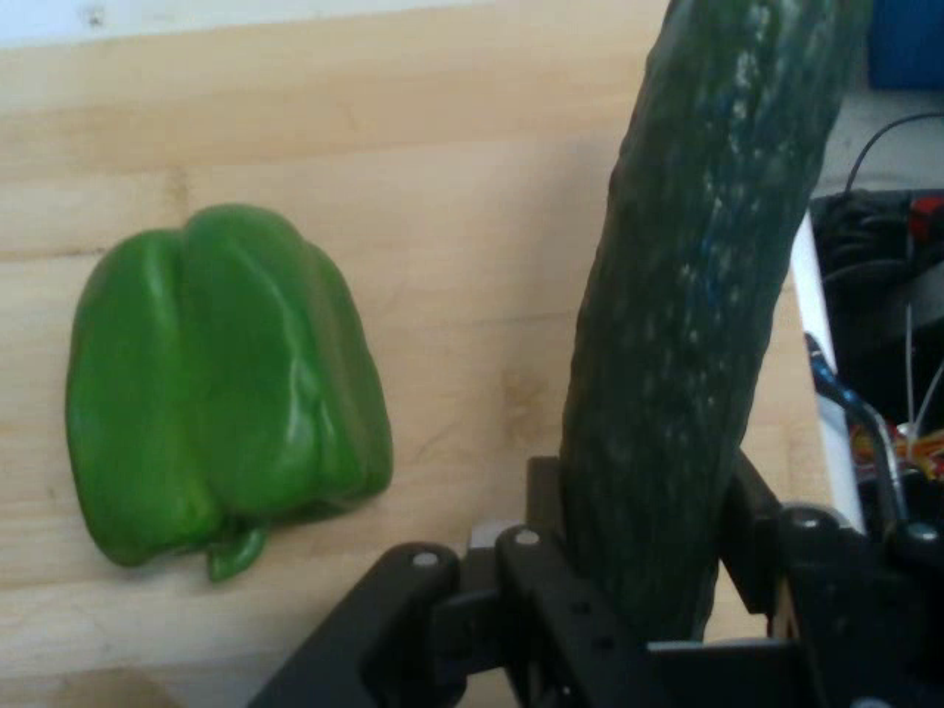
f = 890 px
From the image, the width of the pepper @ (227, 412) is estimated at 78 millimeters.
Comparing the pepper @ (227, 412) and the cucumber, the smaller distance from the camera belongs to the cucumber.
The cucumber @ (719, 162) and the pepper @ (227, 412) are 119 millimeters apart.
